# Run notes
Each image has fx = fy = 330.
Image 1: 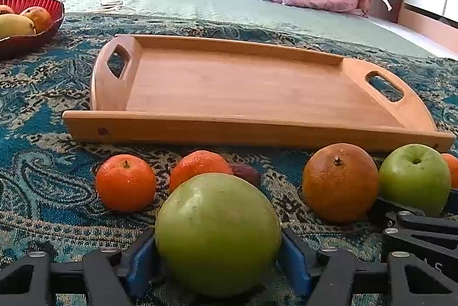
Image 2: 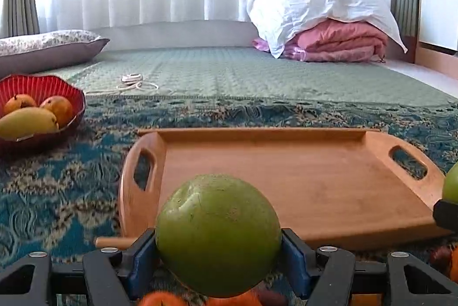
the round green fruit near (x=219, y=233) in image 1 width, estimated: 5 cm
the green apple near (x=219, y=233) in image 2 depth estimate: 12 cm
